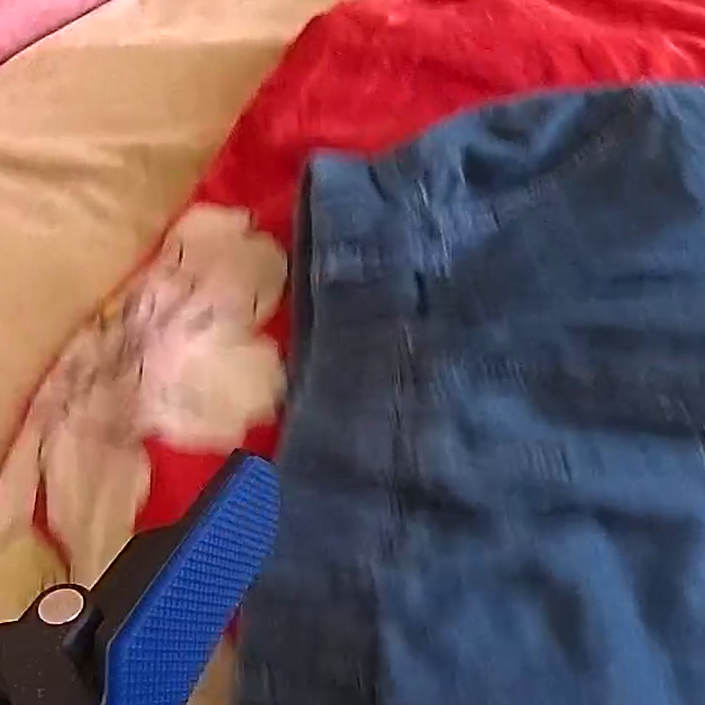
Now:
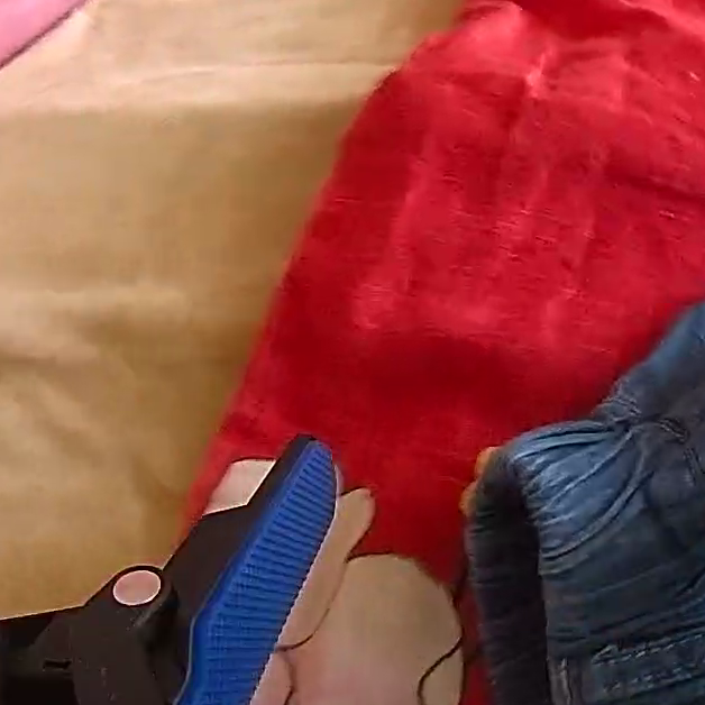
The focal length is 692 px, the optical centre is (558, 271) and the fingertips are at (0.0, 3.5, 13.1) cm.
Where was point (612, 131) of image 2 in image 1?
[429, 44]
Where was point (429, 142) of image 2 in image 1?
[326, 47]
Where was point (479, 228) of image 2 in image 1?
[347, 89]
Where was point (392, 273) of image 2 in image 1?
[298, 110]
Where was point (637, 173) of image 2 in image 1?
[438, 64]
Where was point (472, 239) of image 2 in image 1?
[342, 94]
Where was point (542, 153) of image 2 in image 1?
[386, 53]
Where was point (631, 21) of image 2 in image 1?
out of view
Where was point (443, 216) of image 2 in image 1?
[329, 83]
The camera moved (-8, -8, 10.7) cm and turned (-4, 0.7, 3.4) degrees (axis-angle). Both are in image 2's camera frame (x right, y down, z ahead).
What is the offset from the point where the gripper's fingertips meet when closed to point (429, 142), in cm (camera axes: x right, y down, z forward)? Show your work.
Same point in image 1: (326, 47)
Lens distortion: too large to triangulate
Estimated depth ≈ 16.7 cm
Right of the camera = (x − centre x) × depth ÷ focal length = (429 − 558) × 16.7 ÷ 692 = -3.1 cm
Down from the camera = (y − centre y) × depth ÷ focal length = (142 − 271) × 16.7 ÷ 692 = -3.1 cm
Offset = (right, down, depth) − fingertips = (-3.1, -3.1, 16.7) − (0.0, 3.5, 13.1) = (-3.1, -6.6, 3.6) cm
Between the fingers? no
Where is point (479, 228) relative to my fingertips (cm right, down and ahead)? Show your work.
Same point in image 1: (347, 89)
Lens distortion: too large to triangulate
Estimated depth ≈ 16.3 cm
Right of the camera = (x − centre x) × depth ÷ focal length = (479 − 558) × 16.3 ÷ 692 = -1.9 cm
Down from the camera = (y − centre y) × depth ÷ focal length = (228 − 271) × 16.3 ÷ 692 = -1.0 cm
Offset = (right, down, depth) − fingertips = (-1.9, -1.0, 16.3) − (0.0, 3.5, 13.1) = (-1.9, -4.5, 3.2) cm
Between the fingers? no
